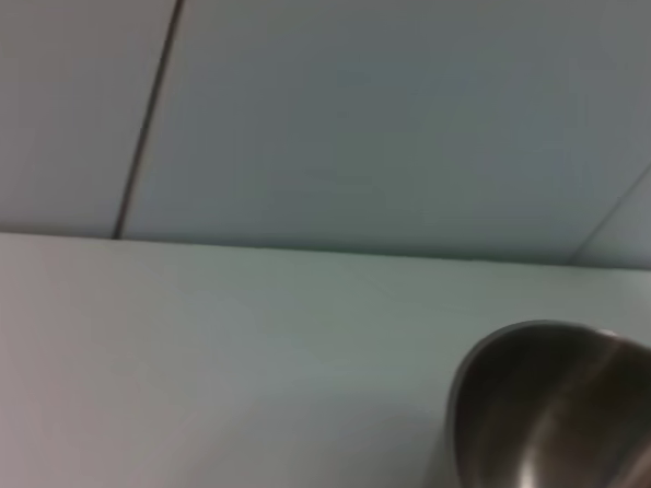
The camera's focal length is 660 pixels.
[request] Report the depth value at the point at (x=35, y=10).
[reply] Somewhere near 27.7 cm.
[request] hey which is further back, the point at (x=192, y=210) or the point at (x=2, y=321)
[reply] I think the point at (x=192, y=210).
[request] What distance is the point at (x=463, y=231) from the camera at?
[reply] Approximately 49.8 cm.
